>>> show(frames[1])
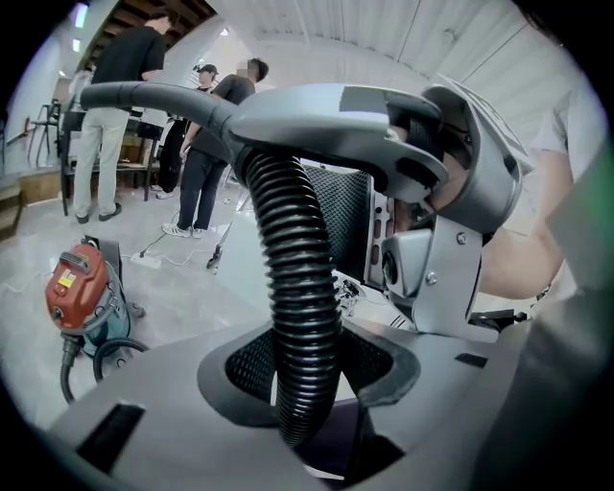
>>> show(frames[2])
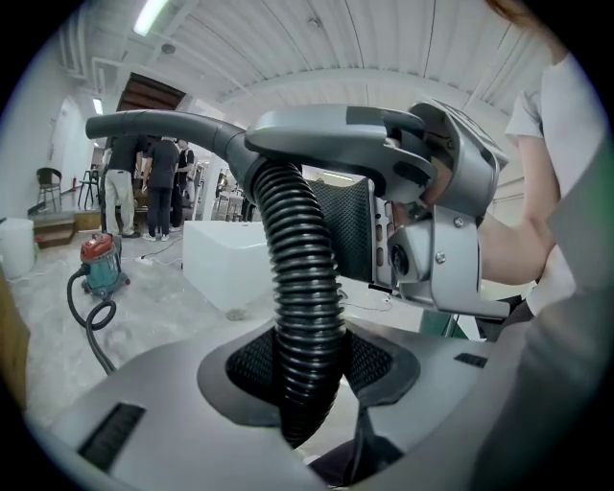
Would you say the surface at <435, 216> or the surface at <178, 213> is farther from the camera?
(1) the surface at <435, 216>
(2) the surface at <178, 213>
(2)
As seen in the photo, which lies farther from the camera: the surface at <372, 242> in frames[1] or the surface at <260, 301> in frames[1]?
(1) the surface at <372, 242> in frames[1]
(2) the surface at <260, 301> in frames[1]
(2)
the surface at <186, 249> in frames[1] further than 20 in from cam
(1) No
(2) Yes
(2)
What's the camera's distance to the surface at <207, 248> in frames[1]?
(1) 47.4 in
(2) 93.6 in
(1)
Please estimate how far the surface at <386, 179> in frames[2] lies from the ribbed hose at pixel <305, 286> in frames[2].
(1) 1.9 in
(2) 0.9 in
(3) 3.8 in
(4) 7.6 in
(3)
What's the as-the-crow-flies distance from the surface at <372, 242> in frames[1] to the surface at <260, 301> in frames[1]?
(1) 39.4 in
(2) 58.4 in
(1)
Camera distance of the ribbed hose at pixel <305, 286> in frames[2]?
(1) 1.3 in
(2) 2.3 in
(2)
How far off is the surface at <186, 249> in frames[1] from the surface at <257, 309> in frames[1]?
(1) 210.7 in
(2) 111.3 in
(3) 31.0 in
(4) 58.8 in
(3)
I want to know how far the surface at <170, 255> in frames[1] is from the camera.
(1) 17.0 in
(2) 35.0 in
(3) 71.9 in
(2)
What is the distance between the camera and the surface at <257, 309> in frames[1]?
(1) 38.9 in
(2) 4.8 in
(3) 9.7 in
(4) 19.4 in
(1)
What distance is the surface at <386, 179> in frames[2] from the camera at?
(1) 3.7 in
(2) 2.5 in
(1)
